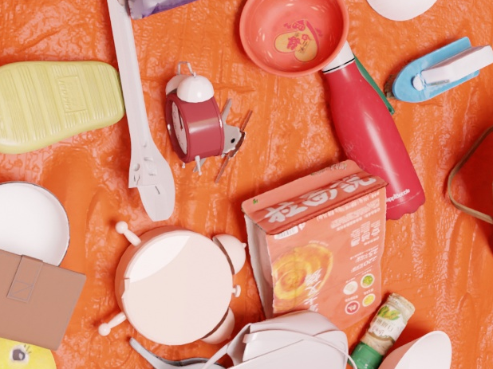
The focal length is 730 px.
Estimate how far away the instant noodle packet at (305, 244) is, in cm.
89.8
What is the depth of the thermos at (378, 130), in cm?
92.2
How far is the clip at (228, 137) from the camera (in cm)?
87.4
